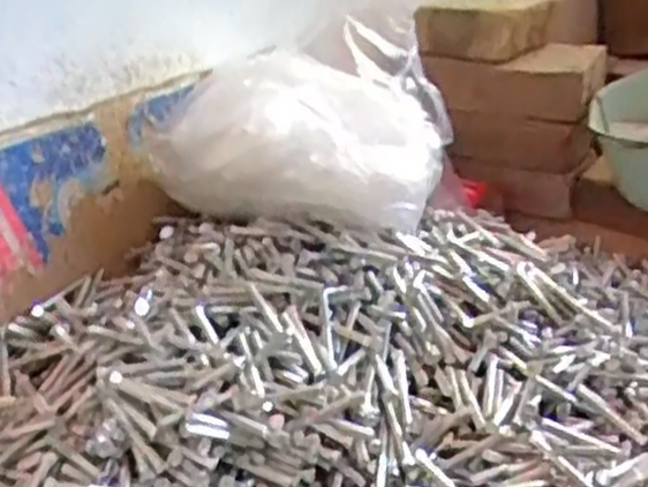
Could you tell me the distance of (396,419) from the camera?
57.7 cm

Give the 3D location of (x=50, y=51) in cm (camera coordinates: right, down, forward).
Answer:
(-20.0, -14.0, 62.1)

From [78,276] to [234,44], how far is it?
546 mm

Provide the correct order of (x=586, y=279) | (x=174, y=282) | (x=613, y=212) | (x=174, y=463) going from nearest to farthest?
(x=174, y=463) < (x=174, y=282) < (x=586, y=279) < (x=613, y=212)

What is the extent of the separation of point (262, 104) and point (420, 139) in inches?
5.54

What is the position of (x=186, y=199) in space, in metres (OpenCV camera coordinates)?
(-0.115, -0.037, 0.712)

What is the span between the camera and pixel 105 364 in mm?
552

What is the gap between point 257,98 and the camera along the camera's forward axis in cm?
64.3

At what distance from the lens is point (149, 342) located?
55.5 centimetres

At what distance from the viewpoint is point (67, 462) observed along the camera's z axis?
1.711 feet

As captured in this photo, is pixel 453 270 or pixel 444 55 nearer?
pixel 453 270

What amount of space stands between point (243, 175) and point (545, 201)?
1.227 feet

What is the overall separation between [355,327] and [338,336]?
0.076 feet

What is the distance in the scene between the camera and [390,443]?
567mm

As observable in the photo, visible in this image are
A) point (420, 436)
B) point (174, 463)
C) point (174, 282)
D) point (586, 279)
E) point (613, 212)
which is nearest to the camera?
point (174, 463)

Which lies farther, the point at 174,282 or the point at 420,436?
the point at 174,282

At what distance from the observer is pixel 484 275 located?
0.67 meters

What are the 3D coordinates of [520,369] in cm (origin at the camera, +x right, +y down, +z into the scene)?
(14.3, 9.2, 62.3)

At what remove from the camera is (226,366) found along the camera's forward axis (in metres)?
0.55

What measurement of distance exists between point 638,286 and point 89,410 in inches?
18.27

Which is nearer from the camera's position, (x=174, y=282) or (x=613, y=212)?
(x=174, y=282)

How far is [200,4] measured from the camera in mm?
1114

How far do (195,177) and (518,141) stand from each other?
347mm
